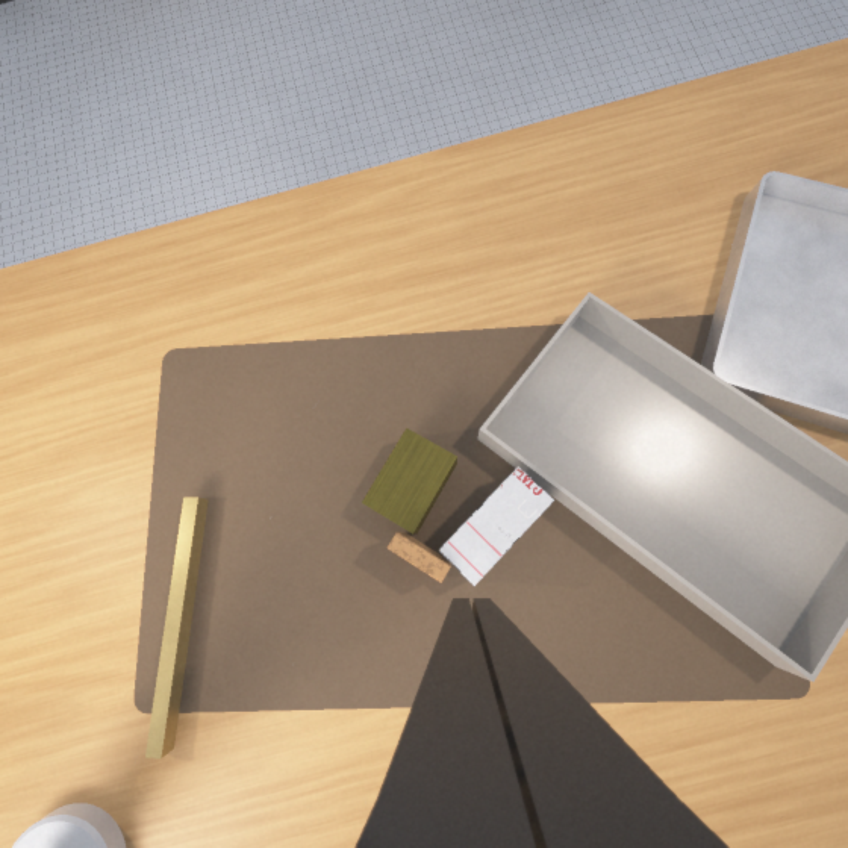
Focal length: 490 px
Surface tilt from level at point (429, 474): 0°
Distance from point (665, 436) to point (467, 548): 0.21 m
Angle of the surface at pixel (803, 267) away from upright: 90°
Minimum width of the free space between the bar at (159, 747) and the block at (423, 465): 0.15 m
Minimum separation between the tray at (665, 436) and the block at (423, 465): 0.03 m
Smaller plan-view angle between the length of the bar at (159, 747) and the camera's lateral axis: 88°
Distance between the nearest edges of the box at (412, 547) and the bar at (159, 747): 0.18 m
